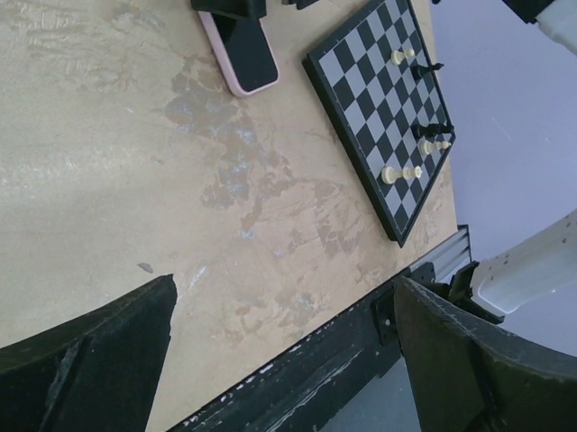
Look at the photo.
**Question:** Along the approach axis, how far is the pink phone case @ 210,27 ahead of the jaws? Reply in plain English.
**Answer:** In the gripper's forward direction, the gap from the tips to the pink phone case @ 210,27 measures 11.6 in.

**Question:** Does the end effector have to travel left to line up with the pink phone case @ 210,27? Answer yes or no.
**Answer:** yes

